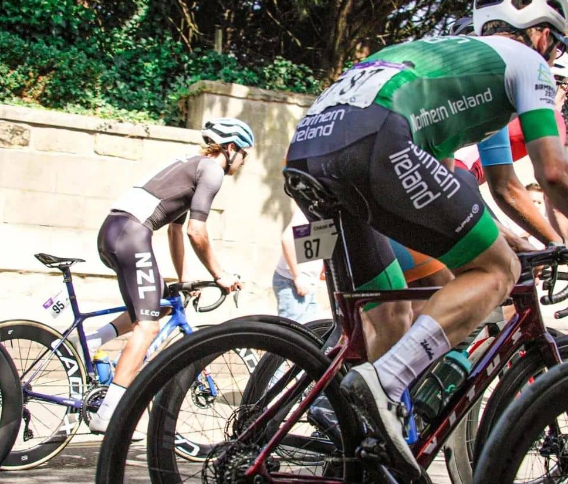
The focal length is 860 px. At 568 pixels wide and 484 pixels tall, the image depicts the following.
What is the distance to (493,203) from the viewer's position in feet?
36.1

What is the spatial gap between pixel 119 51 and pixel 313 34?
3147mm

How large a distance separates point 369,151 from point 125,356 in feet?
9.67

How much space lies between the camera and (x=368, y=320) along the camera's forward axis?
3317mm

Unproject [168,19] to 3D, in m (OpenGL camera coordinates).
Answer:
(-1.55, 2.98, -11.53)

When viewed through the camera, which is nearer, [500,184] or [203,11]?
[500,184]

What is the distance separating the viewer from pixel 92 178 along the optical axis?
916 centimetres

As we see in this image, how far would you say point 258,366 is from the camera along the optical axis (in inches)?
128

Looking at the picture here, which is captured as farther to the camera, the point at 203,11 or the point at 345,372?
the point at 203,11

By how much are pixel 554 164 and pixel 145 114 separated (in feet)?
25.1

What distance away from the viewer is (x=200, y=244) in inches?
231

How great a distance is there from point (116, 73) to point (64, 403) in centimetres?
601

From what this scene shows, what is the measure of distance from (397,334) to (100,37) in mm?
8626

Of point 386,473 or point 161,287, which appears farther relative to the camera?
point 161,287

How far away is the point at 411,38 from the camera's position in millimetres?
12991

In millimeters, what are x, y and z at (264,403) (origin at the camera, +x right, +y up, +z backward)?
(-67, -568, -3026)

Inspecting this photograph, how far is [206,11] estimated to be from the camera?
41.1 ft

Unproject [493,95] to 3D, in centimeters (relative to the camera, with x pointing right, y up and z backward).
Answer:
(73, 52, -302)

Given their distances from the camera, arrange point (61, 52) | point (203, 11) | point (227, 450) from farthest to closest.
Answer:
point (203, 11), point (61, 52), point (227, 450)

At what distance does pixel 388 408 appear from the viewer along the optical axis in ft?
9.14

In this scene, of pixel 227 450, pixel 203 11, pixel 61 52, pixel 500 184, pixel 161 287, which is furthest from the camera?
pixel 203 11

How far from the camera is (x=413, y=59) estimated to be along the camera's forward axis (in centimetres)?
304

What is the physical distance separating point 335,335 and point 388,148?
1129 mm
